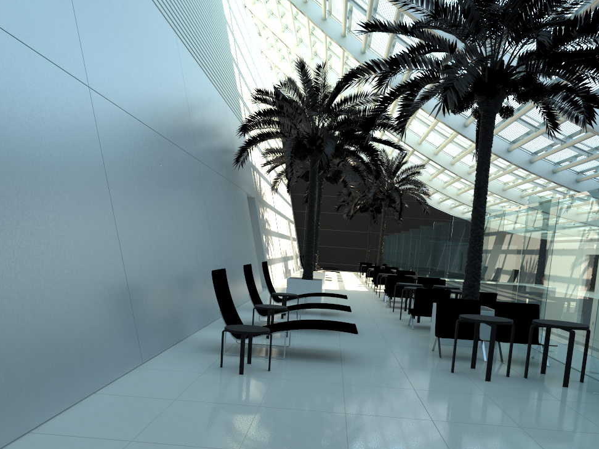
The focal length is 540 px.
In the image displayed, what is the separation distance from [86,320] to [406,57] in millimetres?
7263

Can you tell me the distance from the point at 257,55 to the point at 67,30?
25.6m

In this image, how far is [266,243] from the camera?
68.3 feet

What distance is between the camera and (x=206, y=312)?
32.4ft

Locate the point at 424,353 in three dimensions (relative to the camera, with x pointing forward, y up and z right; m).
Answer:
(8.28, -2.02, 1.98)

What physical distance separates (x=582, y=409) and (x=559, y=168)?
16.9 metres

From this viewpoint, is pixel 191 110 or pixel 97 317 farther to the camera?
pixel 191 110

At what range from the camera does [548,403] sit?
5670 millimetres

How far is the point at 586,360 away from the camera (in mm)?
6859

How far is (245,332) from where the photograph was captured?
6197 mm

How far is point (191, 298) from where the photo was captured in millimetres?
9075

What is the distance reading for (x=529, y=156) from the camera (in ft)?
69.6

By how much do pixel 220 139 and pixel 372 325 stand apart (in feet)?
21.7

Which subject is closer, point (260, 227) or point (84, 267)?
point (84, 267)

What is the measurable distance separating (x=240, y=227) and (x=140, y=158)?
7651 millimetres

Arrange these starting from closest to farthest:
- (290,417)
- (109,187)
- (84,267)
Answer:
(290,417), (84,267), (109,187)

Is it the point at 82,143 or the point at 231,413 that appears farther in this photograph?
the point at 82,143

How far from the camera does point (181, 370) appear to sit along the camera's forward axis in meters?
6.16

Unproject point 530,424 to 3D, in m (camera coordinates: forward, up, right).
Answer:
(4.88, -1.89, 2.21)

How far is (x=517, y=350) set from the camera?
9074mm

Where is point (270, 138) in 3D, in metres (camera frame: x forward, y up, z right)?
(16.45, 2.46, -0.85)

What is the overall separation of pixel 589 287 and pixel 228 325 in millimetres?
5197

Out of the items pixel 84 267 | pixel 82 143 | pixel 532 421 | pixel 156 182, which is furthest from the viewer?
pixel 156 182
